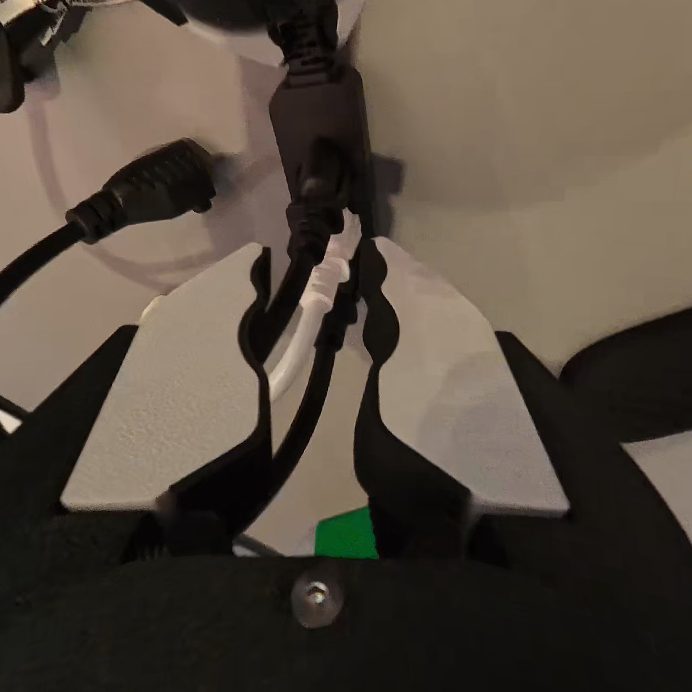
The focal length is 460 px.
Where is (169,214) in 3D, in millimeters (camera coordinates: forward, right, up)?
(197, -81, 61)

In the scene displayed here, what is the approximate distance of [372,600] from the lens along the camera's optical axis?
0.054 meters

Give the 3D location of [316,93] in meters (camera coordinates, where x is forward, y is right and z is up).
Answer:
(0.168, -0.012, 0.101)

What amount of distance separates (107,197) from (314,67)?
101 millimetres

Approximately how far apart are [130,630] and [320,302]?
12.9cm

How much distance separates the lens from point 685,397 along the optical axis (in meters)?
0.351

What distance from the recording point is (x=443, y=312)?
10.1 centimetres

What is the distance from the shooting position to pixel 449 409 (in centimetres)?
8.0

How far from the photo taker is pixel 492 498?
6.9 centimetres

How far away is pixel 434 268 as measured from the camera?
278 millimetres

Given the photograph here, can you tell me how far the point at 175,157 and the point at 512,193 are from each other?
0.175 m

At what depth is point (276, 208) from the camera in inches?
9.50

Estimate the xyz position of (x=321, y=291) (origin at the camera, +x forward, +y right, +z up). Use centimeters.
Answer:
(17.1, -0.9, 2.2)

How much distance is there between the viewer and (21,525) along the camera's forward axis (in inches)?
2.41

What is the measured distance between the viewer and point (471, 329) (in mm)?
96

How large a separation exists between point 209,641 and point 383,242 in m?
0.097
